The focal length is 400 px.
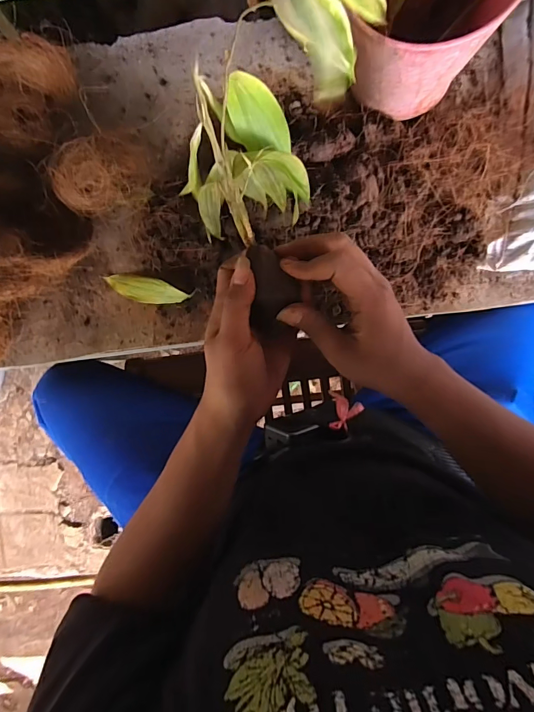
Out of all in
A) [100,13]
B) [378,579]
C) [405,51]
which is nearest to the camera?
[378,579]

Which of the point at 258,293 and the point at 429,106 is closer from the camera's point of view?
the point at 258,293

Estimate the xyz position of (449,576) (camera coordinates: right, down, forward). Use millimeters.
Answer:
(109, 132, 271)

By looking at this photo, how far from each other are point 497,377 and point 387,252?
222 mm

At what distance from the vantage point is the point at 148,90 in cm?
47.8

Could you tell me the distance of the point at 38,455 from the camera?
1105 mm

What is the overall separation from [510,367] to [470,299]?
12.2 centimetres

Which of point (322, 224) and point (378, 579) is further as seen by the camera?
point (322, 224)

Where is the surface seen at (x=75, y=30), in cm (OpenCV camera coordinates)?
(-44.2, -75.4, 83.6)

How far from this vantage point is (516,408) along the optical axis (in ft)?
1.771

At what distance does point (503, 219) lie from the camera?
472 millimetres

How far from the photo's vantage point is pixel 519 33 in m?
0.455

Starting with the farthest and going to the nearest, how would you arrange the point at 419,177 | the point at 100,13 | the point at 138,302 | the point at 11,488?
the point at 11,488 → the point at 100,13 → the point at 138,302 → the point at 419,177

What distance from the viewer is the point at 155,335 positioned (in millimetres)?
489

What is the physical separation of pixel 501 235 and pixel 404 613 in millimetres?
406

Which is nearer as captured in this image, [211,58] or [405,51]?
[405,51]

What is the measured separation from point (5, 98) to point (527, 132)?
584 millimetres

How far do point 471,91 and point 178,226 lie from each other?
0.384 meters

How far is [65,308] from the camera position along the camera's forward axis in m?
0.487

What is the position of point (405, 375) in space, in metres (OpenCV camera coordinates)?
(0.105, 0.013, 0.328)

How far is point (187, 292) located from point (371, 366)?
24.7 centimetres

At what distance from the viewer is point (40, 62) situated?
40.6 centimetres

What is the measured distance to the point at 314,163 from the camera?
45.3cm
